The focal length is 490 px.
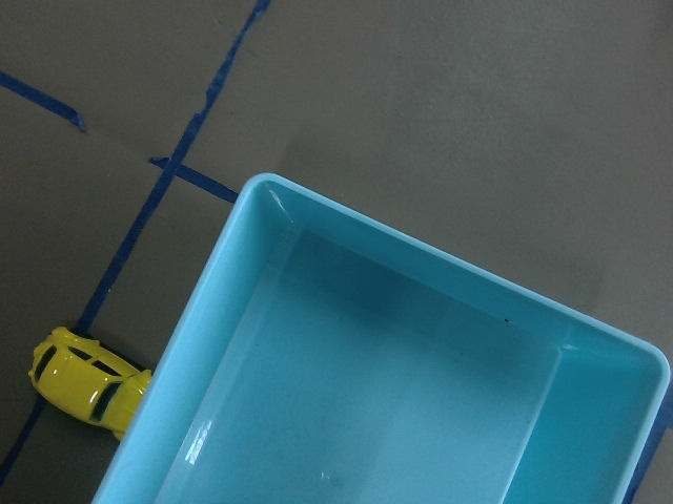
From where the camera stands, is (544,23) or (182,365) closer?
(182,365)

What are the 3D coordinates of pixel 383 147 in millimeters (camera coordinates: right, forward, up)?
(35, 375, 80)

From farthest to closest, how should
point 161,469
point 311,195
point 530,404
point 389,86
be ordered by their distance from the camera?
point 389,86, point 530,404, point 161,469, point 311,195

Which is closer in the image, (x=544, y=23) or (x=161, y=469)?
(x=161, y=469)

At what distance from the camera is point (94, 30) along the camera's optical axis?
0.390 m

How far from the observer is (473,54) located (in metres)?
0.381

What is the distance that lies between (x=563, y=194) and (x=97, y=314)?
364 millimetres

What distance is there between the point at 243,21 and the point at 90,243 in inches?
8.33

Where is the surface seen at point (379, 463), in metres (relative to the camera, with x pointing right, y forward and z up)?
(0.030, 0.352, -0.155)

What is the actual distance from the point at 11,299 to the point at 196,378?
0.171 meters

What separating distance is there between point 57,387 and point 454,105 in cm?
34.8

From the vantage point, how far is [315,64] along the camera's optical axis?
383mm

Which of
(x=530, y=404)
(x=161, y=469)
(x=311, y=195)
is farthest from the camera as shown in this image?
(x=530, y=404)

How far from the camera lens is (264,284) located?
365 millimetres

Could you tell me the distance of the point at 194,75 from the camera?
38.5cm

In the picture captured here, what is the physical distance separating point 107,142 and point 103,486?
25.2 cm

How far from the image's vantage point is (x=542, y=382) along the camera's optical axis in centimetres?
35.5

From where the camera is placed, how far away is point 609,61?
0.378m

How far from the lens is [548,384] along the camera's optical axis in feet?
1.163

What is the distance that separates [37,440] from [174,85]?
0.288 metres

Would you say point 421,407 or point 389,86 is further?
point 389,86

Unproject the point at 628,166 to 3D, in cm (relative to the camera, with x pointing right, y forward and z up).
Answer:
(22.1, 37.0, 6.4)

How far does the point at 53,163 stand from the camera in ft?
1.248
